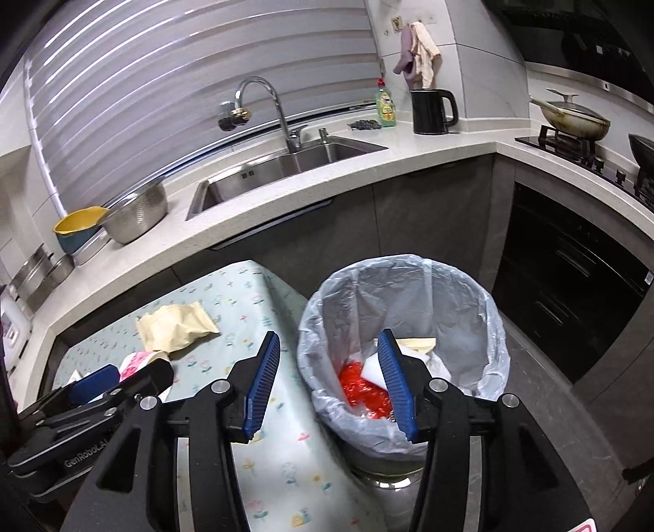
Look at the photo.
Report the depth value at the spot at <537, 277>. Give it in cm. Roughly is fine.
~70 cm.

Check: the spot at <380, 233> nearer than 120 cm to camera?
Yes.

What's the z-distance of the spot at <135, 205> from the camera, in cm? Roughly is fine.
~53 cm.

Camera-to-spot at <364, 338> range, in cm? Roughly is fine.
~44 cm.

